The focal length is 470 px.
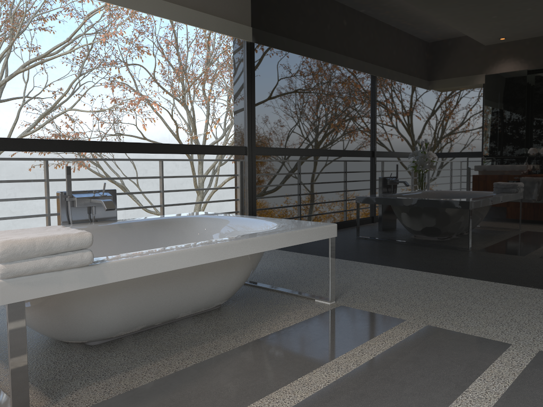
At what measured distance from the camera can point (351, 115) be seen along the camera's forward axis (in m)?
4.21

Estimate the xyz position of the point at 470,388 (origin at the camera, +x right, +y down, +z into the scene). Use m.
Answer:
(0.77, 0.74, 1.83)

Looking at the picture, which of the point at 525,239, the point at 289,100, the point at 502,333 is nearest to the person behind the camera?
the point at 502,333

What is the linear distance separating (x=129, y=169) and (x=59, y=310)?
12.1 feet

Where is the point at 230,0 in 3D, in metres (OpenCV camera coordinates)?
(-0.41, -2.00, 4.73)

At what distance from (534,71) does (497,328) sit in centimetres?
183

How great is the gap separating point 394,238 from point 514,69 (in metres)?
1.57

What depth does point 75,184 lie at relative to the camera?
5.00m

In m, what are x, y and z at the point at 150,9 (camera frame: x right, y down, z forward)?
(-1.04, -1.63, 4.04)

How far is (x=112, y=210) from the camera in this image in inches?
120

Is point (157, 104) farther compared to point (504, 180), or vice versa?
point (157, 104)

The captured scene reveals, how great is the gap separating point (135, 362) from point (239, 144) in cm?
748

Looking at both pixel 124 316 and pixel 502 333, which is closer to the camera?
pixel 124 316

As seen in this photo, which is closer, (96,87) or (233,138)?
(96,87)

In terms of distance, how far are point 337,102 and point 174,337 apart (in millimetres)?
2713

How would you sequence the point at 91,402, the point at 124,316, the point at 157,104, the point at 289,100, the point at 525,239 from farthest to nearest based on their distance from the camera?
the point at 157,104 → the point at 289,100 → the point at 525,239 → the point at 124,316 → the point at 91,402

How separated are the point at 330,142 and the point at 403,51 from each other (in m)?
1.01

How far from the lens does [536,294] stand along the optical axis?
3.14 metres

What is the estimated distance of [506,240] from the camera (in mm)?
3398

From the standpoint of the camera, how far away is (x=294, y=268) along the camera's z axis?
4.00 meters

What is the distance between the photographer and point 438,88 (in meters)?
3.67

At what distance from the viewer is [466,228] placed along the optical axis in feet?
11.8

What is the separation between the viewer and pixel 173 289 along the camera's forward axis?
2.37 m
